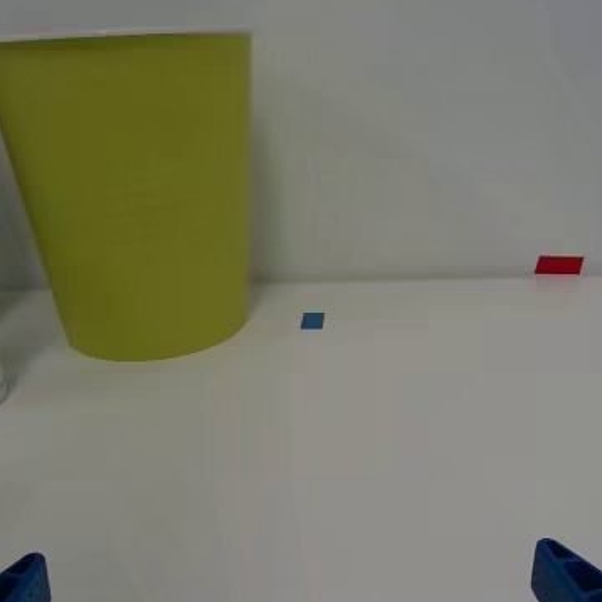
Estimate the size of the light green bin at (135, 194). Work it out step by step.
Real size ≈ 22.7 cm
Edge pixels: (111, 35), (129, 361)
Size in the image = √((129 − 111)² + (361 − 35)²) = 326 px
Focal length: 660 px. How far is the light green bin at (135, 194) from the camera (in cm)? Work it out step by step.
Distance from the camera = focal length × real size ÷ size in the image = 660 × 22.7 ÷ 326 = 46.0 cm
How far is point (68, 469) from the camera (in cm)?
38.5
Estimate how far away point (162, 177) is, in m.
0.447
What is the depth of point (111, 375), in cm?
49.2
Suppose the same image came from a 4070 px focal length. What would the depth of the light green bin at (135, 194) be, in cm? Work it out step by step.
Distance from the camera = focal length × real size ÷ size in the image = 4070 × 22.7 ÷ 326 = 283.4 cm
